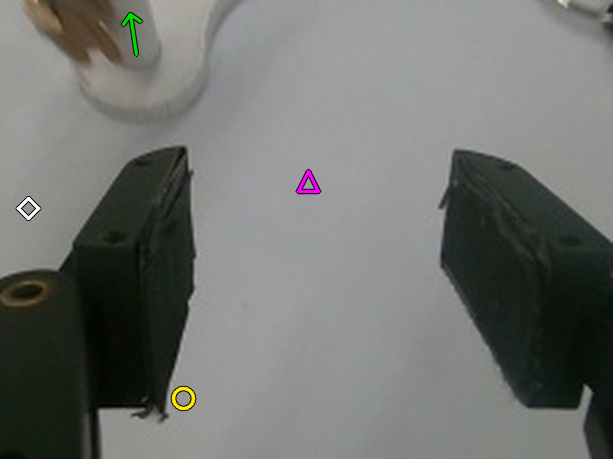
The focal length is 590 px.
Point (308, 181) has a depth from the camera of 25.3 cm.
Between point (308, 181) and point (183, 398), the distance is 10.2 cm.
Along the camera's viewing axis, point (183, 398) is 22.7 cm out.
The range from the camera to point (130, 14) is 20.8 cm.
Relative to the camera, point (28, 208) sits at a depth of 23.7 cm.
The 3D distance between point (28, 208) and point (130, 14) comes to 9.1 cm.
